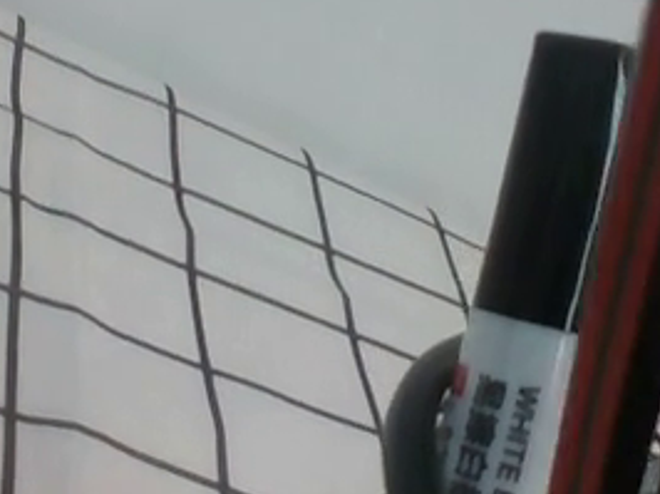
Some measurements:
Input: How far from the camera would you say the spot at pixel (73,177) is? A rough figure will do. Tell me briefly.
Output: Approximately 15 in.
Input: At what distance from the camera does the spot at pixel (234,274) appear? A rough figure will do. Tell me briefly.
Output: Around 15 in.
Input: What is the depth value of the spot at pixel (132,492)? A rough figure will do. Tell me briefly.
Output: Looks like 11 in.
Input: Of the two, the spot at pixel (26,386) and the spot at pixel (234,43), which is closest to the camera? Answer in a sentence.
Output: That would be the spot at pixel (26,386).
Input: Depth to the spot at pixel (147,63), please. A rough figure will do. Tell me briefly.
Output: Depth: 18 in.
